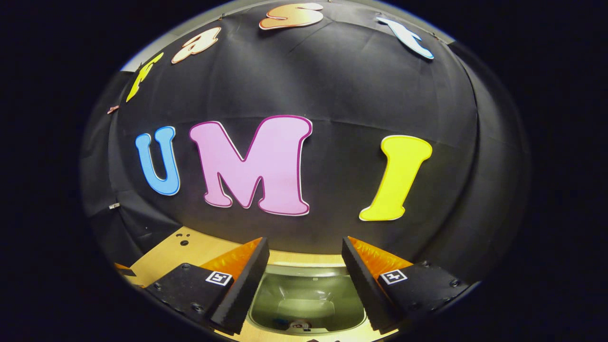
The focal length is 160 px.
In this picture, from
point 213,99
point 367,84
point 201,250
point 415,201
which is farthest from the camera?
point 201,250

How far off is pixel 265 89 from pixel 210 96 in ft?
0.546

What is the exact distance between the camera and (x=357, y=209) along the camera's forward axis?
0.413 meters

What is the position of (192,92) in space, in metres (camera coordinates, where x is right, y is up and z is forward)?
(-0.330, 0.280, 0.292)

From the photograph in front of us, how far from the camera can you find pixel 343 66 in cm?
25.7

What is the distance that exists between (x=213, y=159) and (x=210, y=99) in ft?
0.646

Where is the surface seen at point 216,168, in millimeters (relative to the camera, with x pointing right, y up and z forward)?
(-254, 26, 390)

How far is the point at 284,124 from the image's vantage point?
1.075 ft

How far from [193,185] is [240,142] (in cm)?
26.6

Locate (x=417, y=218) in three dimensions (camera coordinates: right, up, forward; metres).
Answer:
(0.401, -0.169, 0.413)

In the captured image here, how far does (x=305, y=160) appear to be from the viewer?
36.2cm

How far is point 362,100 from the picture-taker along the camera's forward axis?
0.946 feet

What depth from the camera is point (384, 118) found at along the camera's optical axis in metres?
0.298

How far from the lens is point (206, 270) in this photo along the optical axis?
62 mm

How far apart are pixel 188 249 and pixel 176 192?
397 mm

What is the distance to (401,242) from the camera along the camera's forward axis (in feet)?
1.574

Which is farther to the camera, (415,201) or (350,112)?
(415,201)

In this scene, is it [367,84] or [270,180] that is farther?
[270,180]

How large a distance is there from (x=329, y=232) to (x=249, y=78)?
56.1 cm

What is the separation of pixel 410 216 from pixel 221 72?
30.23 inches

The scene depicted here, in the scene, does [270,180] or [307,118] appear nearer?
[307,118]

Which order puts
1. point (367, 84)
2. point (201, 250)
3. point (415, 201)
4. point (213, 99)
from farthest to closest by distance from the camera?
point (201, 250) > point (415, 201) > point (213, 99) > point (367, 84)

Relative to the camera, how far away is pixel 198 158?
38.0cm
